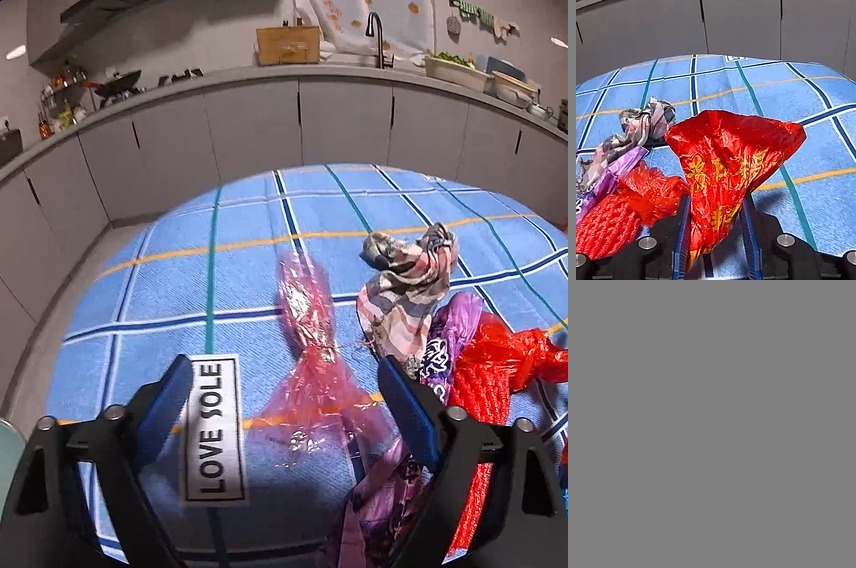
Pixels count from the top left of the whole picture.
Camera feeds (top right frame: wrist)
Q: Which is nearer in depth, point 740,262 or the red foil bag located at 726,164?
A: Going with the red foil bag located at 726,164.
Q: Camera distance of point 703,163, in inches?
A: 4.6 inches or so.
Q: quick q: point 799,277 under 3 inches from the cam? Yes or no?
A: Yes.
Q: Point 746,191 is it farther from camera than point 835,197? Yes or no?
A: No.
